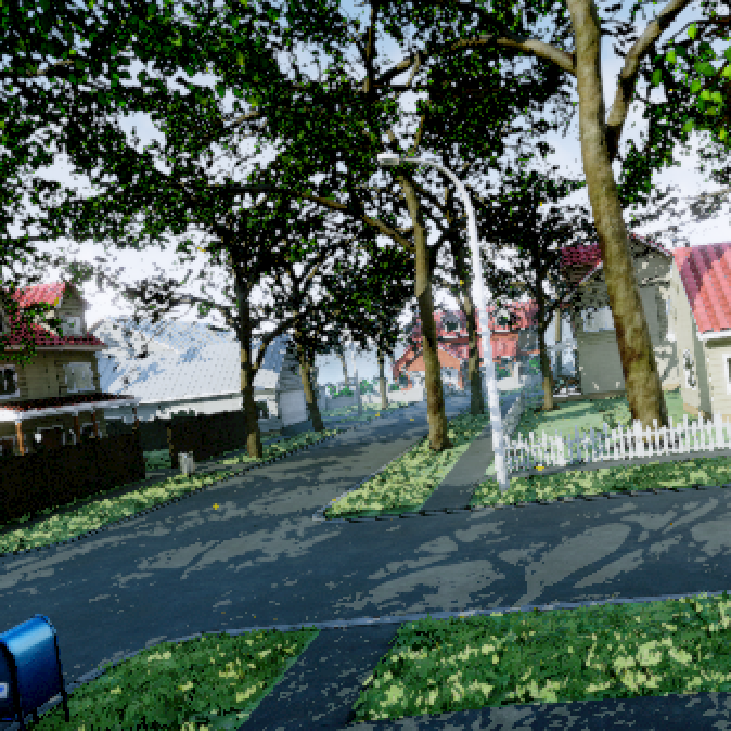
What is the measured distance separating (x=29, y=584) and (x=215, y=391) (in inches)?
1240

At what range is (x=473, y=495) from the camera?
18.0 m

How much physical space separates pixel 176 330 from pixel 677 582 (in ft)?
171

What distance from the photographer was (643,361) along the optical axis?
20.4 m

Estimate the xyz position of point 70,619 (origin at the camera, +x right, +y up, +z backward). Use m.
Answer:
(-4.95, -4.43, -12.95)

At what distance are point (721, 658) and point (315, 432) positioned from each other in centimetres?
3755

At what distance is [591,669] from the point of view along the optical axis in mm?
7319

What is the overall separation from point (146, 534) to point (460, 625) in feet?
41.5

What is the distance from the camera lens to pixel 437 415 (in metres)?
28.0

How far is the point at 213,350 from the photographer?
50.6m

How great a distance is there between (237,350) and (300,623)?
40.3 metres

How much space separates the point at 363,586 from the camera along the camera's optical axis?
11.9 metres

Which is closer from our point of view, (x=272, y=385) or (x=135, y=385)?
(x=272, y=385)

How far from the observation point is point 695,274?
2439cm

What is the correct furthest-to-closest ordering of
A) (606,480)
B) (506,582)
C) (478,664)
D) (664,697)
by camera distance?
(606,480), (506,582), (478,664), (664,697)

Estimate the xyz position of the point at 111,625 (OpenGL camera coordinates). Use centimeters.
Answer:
(-403, -430, -1217)

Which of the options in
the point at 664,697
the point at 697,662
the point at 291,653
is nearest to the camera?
the point at 664,697

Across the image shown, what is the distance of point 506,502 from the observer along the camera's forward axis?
16.7 meters

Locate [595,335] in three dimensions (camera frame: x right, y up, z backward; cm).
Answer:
(1402, 177, -4032)

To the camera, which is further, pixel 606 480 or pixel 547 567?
pixel 606 480

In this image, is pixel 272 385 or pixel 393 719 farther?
pixel 272 385

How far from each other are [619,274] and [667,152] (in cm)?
981

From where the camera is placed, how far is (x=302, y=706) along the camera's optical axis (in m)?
7.86
